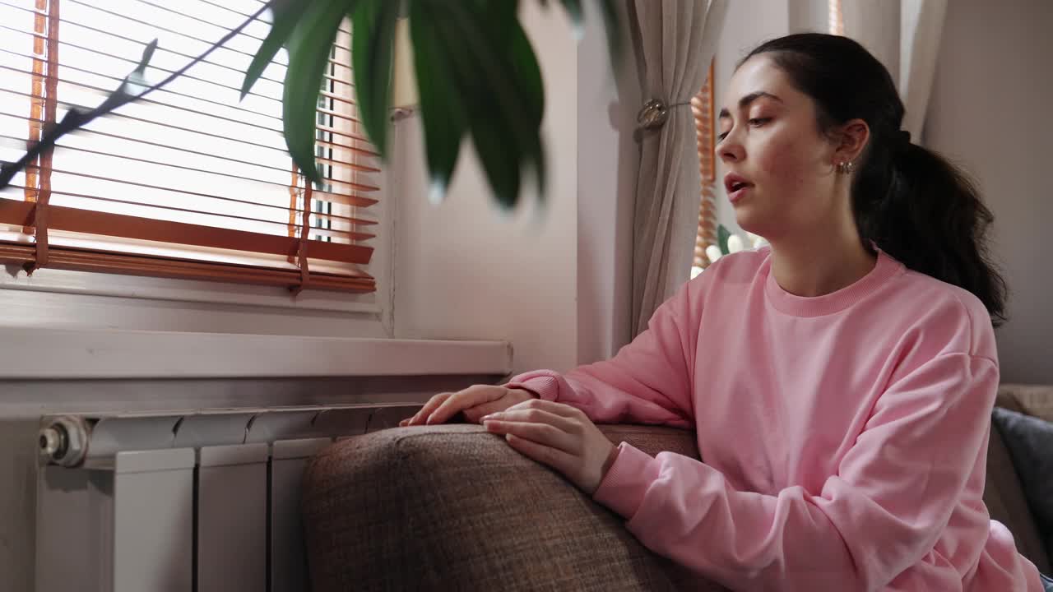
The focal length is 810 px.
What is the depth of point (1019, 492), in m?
1.559
